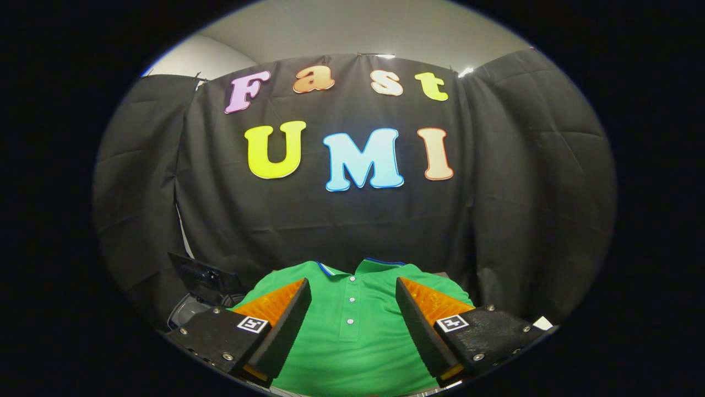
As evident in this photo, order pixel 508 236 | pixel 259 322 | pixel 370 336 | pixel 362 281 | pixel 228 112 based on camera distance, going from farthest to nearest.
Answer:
pixel 228 112 > pixel 508 236 > pixel 362 281 > pixel 370 336 > pixel 259 322

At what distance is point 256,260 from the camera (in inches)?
31.58

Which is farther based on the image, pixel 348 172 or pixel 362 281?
pixel 348 172

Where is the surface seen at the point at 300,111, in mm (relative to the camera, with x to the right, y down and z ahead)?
(-284, -537, 747)

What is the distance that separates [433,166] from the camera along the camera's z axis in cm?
77.0

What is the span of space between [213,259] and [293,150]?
81.3 centimetres

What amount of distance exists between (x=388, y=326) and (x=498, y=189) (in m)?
0.79

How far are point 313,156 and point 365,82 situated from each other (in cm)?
53.1

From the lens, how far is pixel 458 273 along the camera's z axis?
2.720ft

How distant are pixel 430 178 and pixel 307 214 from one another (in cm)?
60.5

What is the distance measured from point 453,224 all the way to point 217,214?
1.20 m

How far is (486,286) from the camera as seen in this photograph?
0.63 m

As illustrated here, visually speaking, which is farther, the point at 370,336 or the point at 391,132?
the point at 391,132

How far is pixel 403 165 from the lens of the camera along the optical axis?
2.560 ft

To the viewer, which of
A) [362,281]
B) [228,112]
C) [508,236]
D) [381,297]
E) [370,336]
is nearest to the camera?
[370,336]

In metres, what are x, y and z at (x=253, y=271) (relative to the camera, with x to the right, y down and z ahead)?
(-0.568, 0.405, 0.801)

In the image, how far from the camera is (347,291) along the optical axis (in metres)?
0.27

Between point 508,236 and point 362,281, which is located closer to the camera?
point 362,281

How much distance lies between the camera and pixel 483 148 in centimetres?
68.1

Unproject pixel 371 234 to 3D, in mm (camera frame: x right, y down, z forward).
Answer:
(64, 155, 837)

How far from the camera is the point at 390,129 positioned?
75.6 centimetres

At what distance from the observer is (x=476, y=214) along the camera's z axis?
0.75 m

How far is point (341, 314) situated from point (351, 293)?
4.8 centimetres
